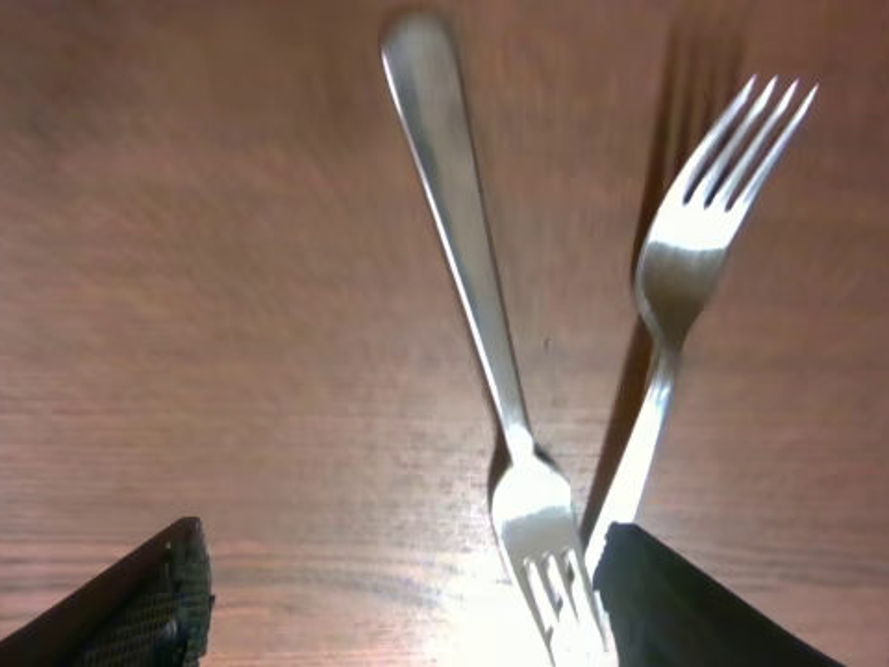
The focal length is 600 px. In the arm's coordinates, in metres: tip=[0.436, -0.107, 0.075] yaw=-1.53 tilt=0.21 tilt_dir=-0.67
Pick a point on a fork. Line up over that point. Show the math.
Fork: pixel (532, 512)
Going straight down, the gripper lands at: (363, 378)
Gap right in the picture ≈ 0.054 m
Gap up in the picture ≈ -0.047 m
Picture right, in the arm's axes = (cos(yaw), sin(yaw)) = (cos(-1.53), sin(-1.53)) = (0.041, -0.999)
Picture up, in the arm's axes = (-sin(yaw), cos(yaw)) = (0.999, 0.041)
Move = gap right × picture right + gap up × picture up = 0.054 × (0.041, -0.999) + (-0.047) × (0.999, 0.041) = (-0.045, -0.056) m
Target = tip + move = (0.436, -0.107) + (-0.045, -0.056) = (0.391, -0.163) m
Distance to move = √((-0.045)² + (-0.056)²) = 0.072 m
Lined up before moving (within 0.02 m)? 0.072 ≥ 0.02, so no
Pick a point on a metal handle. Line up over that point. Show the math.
Metal handle: pixel (417, 45)
Going straight down, the gripper lands at: (363, 378)
Gap right in the picture ≈ 0.015 m
Gap up in the picture ≈ 0.088 m
Picture right, in the arm's axes = (cos(yaw), sin(yaw)) = (cos(-1.53), sin(-1.53)) = (0.041, -0.999)
Picture up, in the arm's axes = (-sin(yaw), cos(yaw)) = (0.999, 0.041)
Move = gap right × picture right + gap up × picture up = 0.015 × (0.041, -0.999) + 0.088 × (0.999, 0.041) = (0.089, -0.011) m
Target = tip + move = (0.436, -0.107) + (0.089, -0.011) = (0.525, -0.118) m
Distance to move = √(0.089² + (-0.011)²) = 0.090 m
Lined up before moving (within 0.02 m)? 0.090 ≥ 0.02, so no
